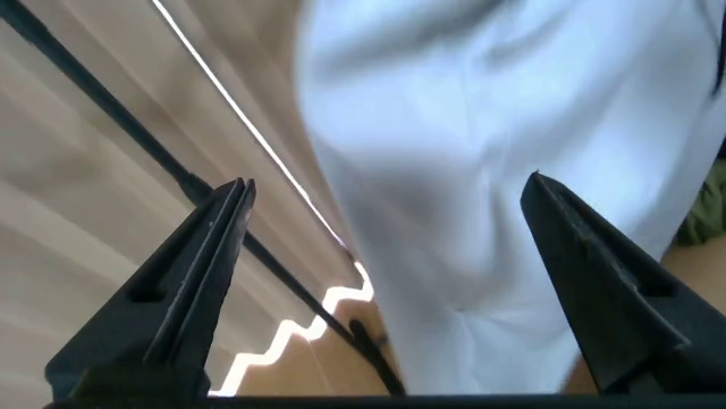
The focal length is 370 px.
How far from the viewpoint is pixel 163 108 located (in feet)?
1.986

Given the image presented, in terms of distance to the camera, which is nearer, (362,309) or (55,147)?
(55,147)

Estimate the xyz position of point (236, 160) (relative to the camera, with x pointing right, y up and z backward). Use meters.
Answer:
(-0.236, 0.082, -0.710)

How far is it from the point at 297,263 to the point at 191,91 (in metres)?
0.492

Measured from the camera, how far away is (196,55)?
580 millimetres

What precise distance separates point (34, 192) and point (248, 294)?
48.0 cm

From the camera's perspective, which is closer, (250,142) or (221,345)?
(250,142)

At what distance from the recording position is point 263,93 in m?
0.662

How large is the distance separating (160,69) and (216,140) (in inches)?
5.69

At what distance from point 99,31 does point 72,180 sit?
0.800ft

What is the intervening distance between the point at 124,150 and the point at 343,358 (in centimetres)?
80.6

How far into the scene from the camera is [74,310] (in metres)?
0.729

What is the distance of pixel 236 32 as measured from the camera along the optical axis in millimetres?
589

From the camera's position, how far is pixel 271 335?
1.053m

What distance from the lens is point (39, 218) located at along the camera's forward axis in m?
0.603

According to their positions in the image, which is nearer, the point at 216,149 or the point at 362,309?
the point at 216,149

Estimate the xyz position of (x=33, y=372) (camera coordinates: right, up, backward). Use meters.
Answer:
(-0.681, -0.354, -0.762)

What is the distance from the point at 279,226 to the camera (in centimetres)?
84.8

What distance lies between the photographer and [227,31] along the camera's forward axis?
58.2cm

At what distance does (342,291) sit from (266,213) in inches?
15.80

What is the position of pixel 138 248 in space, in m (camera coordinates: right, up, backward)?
(-0.431, -0.088, -0.716)
